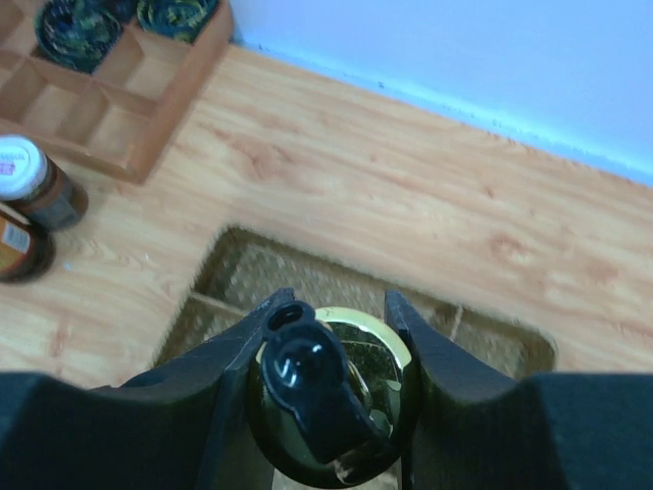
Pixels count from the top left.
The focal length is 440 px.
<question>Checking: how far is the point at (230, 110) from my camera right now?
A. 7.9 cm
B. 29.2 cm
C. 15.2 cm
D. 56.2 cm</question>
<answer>D.</answer>
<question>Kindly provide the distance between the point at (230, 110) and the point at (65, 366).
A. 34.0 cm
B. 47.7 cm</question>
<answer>A.</answer>
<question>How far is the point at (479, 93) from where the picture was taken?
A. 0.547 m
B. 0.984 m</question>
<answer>A.</answer>
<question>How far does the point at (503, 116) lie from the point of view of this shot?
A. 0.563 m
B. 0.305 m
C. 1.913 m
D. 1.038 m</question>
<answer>A.</answer>
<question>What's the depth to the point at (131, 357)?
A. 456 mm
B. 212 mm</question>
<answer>A.</answer>
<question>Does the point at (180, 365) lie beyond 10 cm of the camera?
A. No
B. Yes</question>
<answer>A.</answer>
